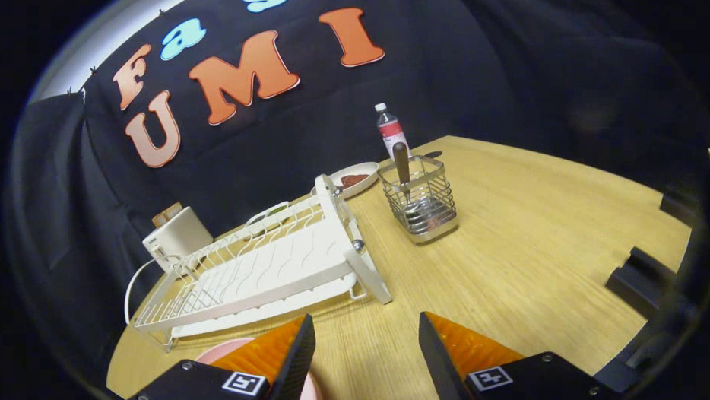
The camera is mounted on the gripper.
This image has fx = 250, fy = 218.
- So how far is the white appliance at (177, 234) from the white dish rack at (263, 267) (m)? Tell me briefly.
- roughly 0.340 m
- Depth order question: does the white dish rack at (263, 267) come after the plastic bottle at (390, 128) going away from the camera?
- nope
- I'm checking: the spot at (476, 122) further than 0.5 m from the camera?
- yep
